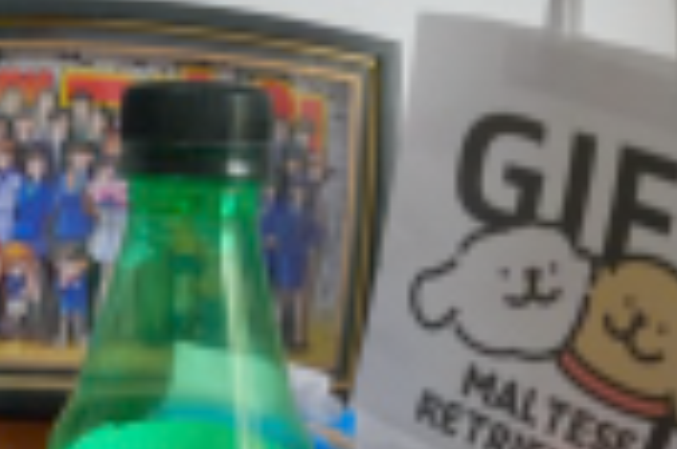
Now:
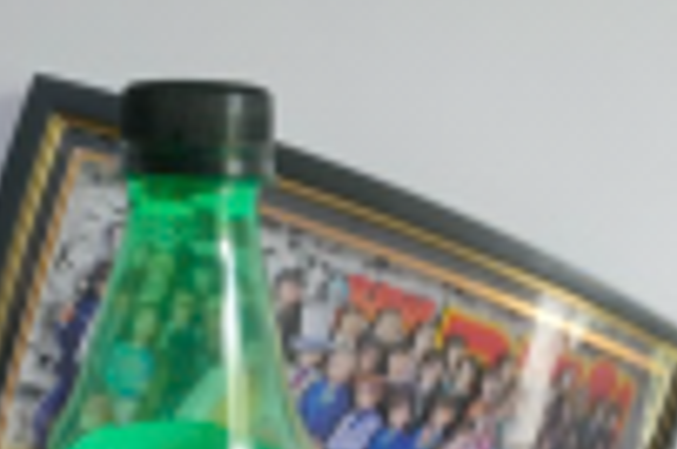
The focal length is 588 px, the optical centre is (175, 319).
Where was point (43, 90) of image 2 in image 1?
out of view
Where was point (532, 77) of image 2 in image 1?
out of view
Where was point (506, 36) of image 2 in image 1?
out of view
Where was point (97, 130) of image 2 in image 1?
out of view
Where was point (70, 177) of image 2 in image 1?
out of view
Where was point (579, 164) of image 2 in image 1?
out of view
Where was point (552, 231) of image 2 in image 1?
out of view
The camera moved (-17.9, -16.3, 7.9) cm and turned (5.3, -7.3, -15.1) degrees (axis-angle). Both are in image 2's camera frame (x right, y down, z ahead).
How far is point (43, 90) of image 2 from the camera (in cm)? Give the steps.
Same point in image 1: out of view, so can't triangulate
Depth by eye ≈ 34.8 cm
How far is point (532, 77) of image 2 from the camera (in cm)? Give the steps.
Same point in image 1: out of view, so can't triangulate
Depth by eye ≈ 39.0 cm
